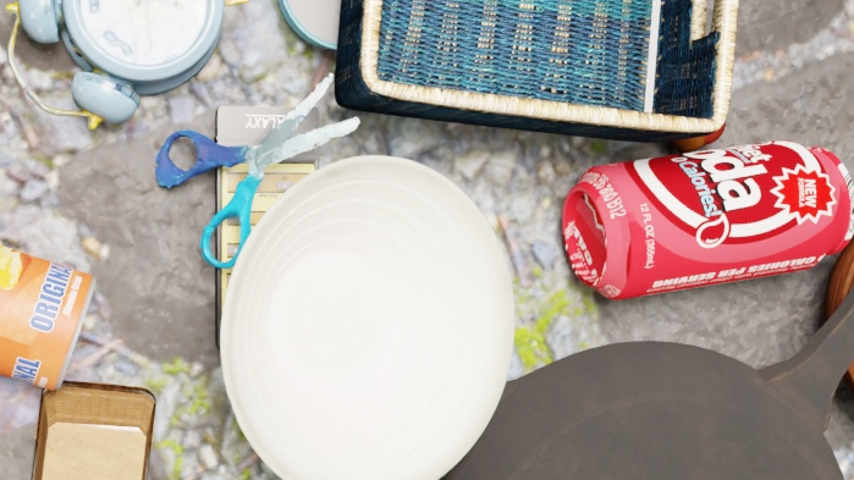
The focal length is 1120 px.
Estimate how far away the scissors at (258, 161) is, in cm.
57.6
